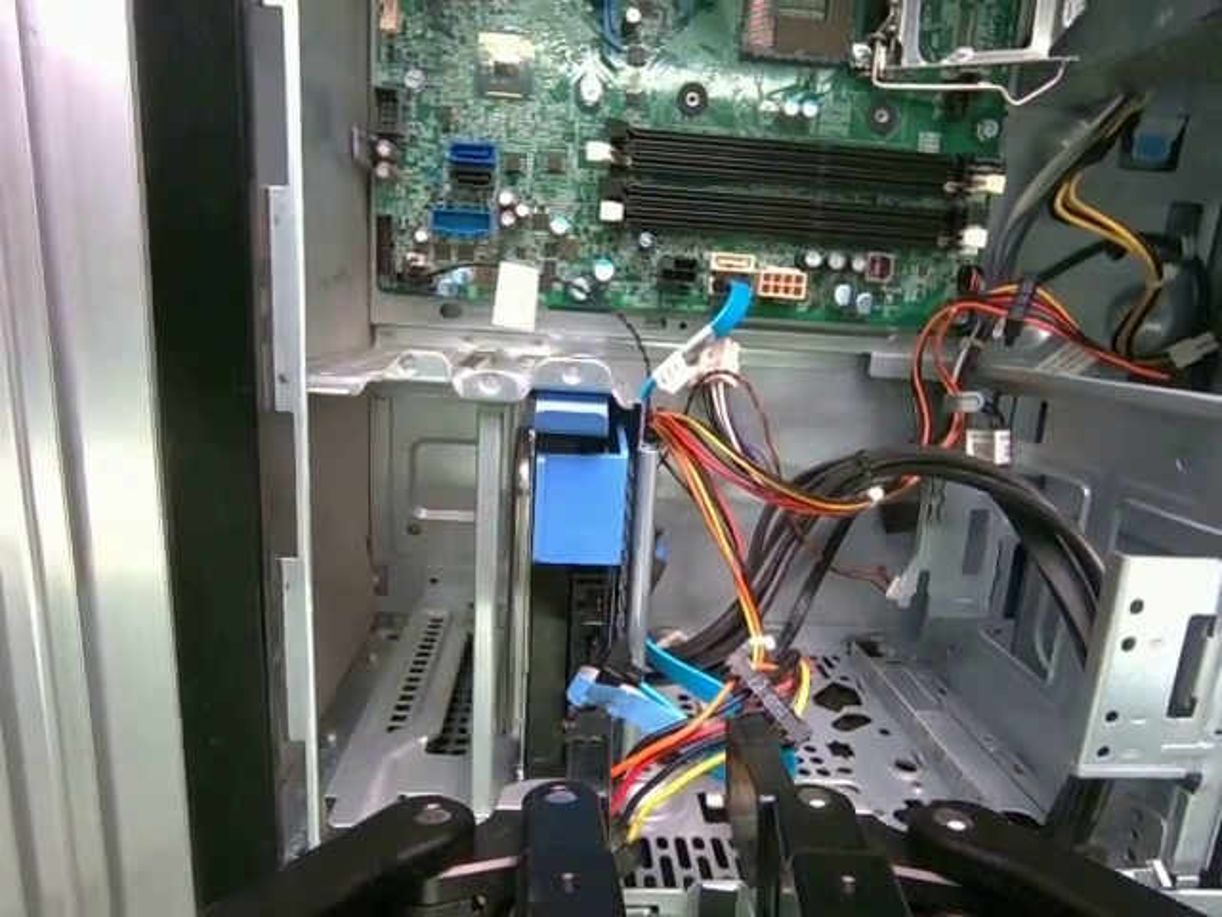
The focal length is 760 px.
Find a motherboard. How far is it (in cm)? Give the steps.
Location: (652, 151)
Edges: (369, 140), (998, 169)
Apparent size = √((998 - 369)² + (169 - 140)²) = 630 px
Physical size ≈ 24.5 cm
Distance from the camera = focal length × physical size / apparent size = 760 × 24.5 / 630 = 29.6 cm
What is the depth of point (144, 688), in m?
0.162
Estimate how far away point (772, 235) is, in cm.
30.3
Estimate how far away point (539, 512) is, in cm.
17.7
